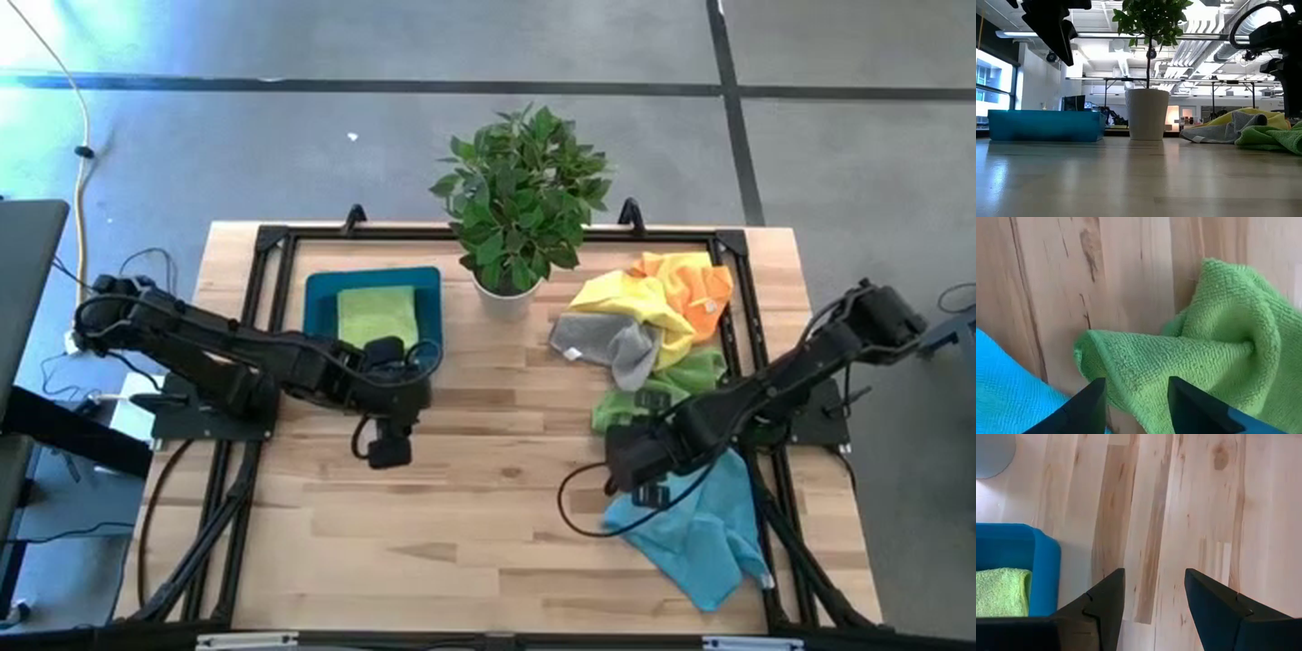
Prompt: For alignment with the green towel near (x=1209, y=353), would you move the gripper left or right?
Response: Right

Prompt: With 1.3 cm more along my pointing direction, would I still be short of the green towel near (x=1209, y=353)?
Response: Yes

